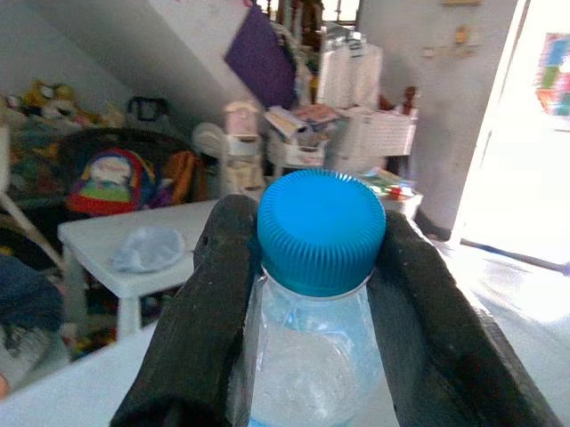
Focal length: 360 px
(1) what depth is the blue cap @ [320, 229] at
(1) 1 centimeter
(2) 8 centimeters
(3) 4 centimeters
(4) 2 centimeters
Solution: 2
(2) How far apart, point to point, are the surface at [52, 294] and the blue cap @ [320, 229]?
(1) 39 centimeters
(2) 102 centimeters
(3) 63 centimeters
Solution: 2
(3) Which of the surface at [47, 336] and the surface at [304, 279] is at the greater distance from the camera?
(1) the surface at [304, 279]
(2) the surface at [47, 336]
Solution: 2
